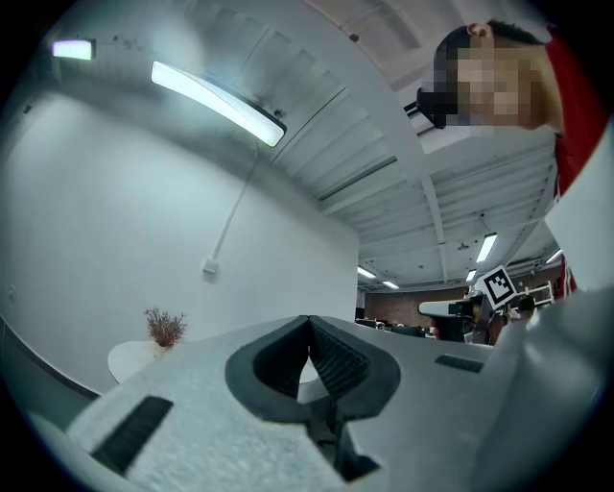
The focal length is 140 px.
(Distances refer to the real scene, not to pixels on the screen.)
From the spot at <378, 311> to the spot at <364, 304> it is 0.67 m.
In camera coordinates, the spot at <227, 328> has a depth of 0.94 m.
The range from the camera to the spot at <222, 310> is 0.95 m.
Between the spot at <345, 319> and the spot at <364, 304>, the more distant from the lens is the spot at <364, 304>.
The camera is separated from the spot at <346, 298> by 1.96 m.
